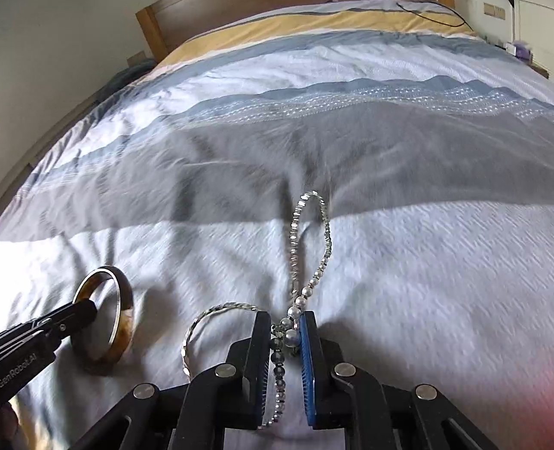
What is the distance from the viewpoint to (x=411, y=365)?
9.0cm

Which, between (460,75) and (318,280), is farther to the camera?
(460,75)

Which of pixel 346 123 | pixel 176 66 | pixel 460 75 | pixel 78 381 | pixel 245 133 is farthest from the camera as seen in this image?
pixel 176 66

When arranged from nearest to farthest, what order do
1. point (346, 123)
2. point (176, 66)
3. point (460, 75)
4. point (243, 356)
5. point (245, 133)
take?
point (243, 356) < point (346, 123) < point (245, 133) < point (460, 75) < point (176, 66)

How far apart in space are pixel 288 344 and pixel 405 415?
6.3cm

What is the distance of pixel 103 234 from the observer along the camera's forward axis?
21.5 centimetres

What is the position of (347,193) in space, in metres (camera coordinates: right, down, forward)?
(0.045, -0.021, 0.166)

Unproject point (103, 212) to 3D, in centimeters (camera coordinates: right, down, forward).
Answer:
(-18.7, -1.8, 24.1)

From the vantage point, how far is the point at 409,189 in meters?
0.153

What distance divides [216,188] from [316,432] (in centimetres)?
18.0

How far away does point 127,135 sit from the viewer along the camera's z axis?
1.414ft

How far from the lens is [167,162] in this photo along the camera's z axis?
0.856ft

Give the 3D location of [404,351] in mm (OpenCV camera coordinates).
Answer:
(55, 54, 96)

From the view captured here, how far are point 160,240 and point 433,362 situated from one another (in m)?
0.187

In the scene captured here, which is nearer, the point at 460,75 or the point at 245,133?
the point at 245,133

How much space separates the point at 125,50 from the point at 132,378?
2.082 m

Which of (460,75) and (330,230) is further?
(460,75)

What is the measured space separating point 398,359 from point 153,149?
1.098 feet

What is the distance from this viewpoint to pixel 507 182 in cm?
13.2

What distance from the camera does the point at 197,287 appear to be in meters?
0.150

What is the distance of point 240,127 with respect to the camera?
0.274 meters

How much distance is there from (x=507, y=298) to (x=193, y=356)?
6.50 inches

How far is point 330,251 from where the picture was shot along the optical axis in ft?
0.462
